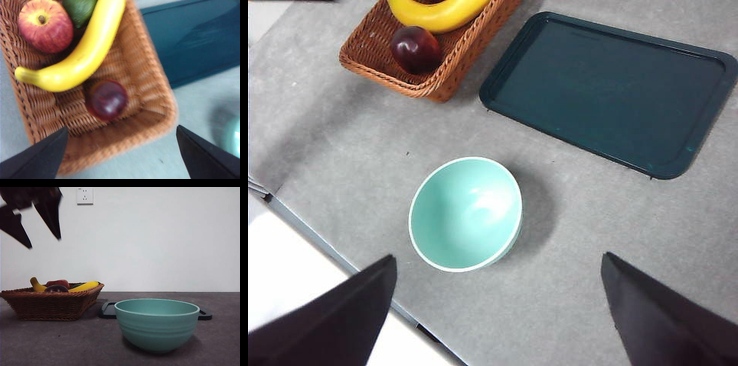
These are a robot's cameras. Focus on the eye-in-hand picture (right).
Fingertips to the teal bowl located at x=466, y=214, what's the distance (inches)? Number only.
10.8
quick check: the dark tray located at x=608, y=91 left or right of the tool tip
right
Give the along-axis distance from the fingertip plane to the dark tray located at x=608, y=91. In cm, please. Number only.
31.1
